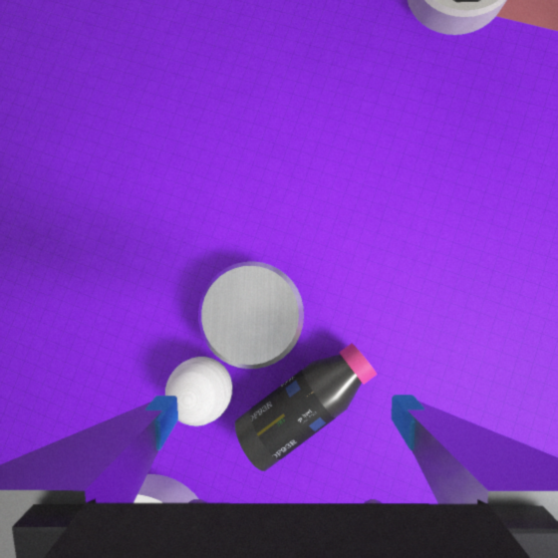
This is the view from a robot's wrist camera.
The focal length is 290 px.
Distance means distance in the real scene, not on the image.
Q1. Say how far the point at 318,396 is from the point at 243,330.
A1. 7.4 centimetres.

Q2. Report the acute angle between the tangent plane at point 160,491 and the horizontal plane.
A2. 89 deg.

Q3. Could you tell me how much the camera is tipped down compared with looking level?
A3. 84 deg.

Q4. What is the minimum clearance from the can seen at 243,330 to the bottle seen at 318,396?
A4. 1.7 centimetres.

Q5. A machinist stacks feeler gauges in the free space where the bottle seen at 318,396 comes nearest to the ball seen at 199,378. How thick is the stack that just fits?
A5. 1.2 centimetres.

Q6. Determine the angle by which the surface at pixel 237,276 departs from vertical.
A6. 90 deg.

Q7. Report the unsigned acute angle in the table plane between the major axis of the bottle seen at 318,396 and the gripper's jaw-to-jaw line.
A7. 37 deg.

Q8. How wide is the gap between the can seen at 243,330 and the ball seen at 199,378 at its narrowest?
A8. 0.5 centimetres.

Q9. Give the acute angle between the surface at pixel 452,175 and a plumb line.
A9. 90 deg.

